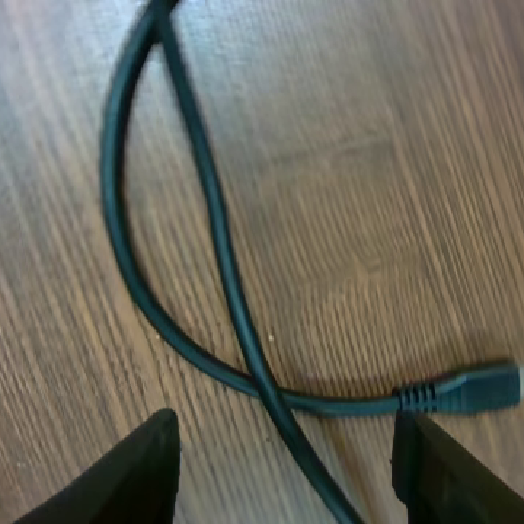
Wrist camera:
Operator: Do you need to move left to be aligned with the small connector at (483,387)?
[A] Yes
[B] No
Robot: [B] No
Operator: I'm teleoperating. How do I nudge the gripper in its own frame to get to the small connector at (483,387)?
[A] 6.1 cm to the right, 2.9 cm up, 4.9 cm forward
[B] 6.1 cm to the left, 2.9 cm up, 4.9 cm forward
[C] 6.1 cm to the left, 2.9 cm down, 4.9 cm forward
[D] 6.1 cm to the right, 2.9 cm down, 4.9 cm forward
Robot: [D] 6.1 cm to the right, 2.9 cm down, 4.9 cm forward
